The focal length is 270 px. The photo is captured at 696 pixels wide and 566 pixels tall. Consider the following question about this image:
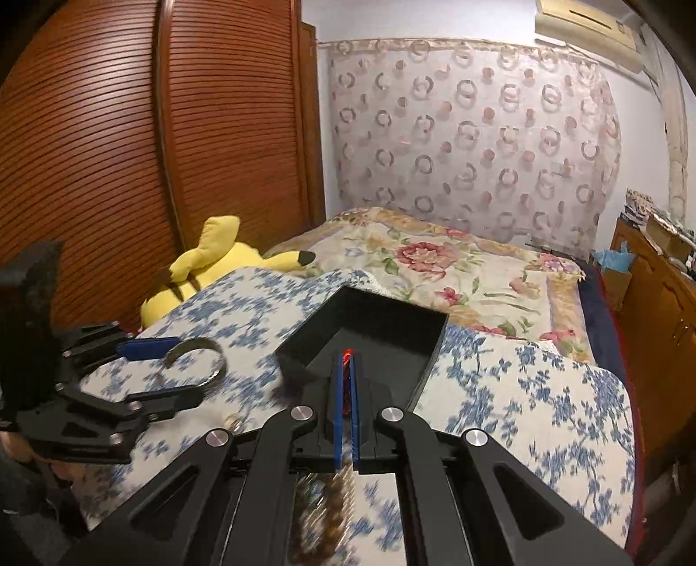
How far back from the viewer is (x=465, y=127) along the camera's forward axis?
157.9cm

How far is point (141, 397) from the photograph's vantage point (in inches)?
4.49

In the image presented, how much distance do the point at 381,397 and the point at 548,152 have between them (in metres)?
2.098

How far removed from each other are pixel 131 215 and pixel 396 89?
1944 mm

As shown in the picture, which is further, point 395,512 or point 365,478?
point 365,478

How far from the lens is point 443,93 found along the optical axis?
1519 mm

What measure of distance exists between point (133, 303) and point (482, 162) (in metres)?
2.167

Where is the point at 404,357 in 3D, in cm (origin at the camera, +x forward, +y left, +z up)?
(29.2, -6.4, -8.4)

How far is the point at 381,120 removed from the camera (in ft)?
6.078

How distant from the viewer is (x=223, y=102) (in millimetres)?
775

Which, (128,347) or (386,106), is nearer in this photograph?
(128,347)

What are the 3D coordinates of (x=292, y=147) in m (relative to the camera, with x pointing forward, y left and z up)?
(1.194, 0.272, 0.670)

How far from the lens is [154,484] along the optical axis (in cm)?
3.9

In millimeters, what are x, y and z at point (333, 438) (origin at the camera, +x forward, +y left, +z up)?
(70, 4, -46)

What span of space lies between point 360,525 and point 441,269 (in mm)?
988

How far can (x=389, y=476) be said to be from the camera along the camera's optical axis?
0.178 metres

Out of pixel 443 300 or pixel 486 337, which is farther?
pixel 443 300

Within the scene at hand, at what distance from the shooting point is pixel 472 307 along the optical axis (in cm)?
80.7

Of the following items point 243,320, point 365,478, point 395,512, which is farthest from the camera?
point 243,320

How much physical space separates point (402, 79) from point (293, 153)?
120.2 cm

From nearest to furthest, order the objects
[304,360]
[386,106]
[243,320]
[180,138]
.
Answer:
[304,360], [243,320], [180,138], [386,106]

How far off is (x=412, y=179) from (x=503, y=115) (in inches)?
35.77

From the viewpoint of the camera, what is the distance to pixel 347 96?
1.862 metres
